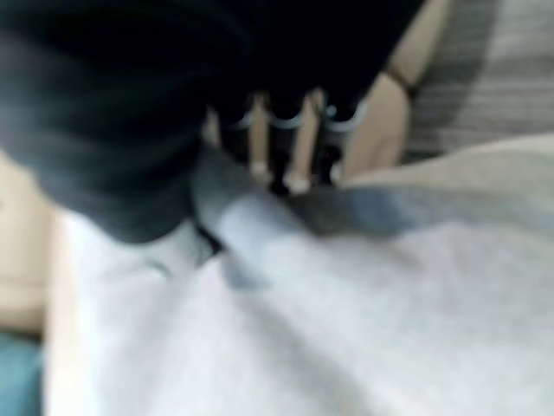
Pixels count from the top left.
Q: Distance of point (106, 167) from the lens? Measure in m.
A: 0.063 m.
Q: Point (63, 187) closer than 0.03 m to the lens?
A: No.
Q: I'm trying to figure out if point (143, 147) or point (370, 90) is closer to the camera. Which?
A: Point (143, 147).
